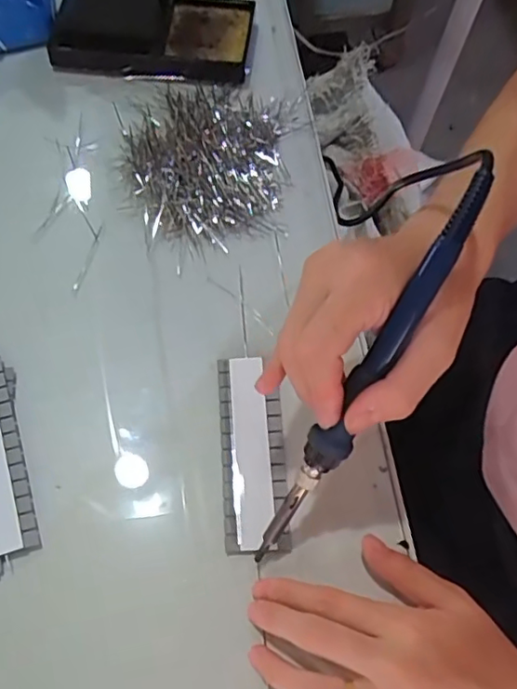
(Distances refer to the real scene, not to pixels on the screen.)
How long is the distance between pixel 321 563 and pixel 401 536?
0.167 ft

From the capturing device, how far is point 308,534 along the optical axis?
339mm

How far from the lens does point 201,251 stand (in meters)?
0.435

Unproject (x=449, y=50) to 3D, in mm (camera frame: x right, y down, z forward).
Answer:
(313, -480, 1129)

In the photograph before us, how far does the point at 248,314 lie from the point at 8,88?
0.939 ft

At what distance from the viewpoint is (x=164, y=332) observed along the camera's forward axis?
1.321 feet

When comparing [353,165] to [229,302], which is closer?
[229,302]

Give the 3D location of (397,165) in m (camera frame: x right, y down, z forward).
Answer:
(0.211, -0.268, 1.008)

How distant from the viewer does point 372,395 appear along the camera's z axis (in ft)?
0.899

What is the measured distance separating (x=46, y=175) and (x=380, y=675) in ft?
1.381

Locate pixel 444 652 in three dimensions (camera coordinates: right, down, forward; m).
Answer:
(0.091, 0.152, 0.275)

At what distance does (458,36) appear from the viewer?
1.115m

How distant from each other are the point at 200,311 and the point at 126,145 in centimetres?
15.4

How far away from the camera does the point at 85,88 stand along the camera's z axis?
0.506 m

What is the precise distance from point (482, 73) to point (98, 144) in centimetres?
153.5

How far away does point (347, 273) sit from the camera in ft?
0.901

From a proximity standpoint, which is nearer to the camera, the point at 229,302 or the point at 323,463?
the point at 323,463

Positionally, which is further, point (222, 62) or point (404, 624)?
point (222, 62)

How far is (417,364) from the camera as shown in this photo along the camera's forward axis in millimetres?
279

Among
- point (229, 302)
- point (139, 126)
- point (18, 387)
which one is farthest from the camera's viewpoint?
point (139, 126)

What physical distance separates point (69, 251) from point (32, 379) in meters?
0.107

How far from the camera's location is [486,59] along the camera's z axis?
68.06 inches

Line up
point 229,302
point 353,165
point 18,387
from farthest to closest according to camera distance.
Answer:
1. point 353,165
2. point 229,302
3. point 18,387
